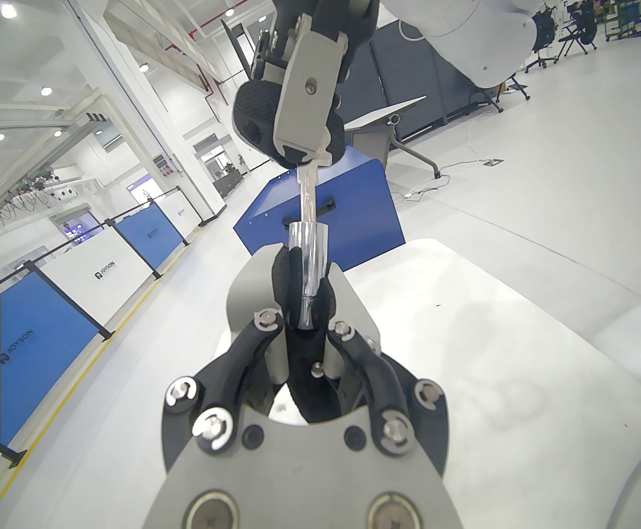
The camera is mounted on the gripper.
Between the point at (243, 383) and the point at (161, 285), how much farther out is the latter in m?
~3.608 meters
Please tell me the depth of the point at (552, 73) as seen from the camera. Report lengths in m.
~3.490 meters
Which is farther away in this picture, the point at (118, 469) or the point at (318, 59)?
the point at (118, 469)
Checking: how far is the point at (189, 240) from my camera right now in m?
~5.459 meters
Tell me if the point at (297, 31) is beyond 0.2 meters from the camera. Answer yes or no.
no
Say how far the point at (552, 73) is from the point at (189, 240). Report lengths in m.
~7.535 meters
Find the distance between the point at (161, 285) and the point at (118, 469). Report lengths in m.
~2.922 meters
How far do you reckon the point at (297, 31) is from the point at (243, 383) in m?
~0.134 meters
